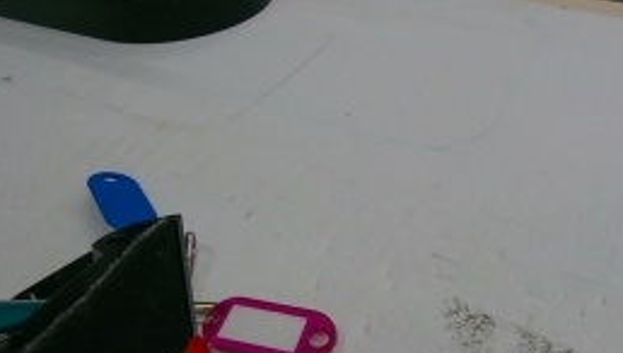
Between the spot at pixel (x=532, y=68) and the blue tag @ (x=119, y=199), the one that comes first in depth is the blue tag @ (x=119, y=199).
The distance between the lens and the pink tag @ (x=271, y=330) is 19 cm.
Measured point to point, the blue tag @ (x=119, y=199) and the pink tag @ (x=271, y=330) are 10 cm apart.
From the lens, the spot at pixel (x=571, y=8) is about 38 cm away.
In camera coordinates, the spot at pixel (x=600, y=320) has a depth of 17 cm.
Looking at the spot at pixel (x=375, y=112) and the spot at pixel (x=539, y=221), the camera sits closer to the spot at pixel (x=539, y=221).
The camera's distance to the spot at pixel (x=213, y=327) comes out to 19 cm.
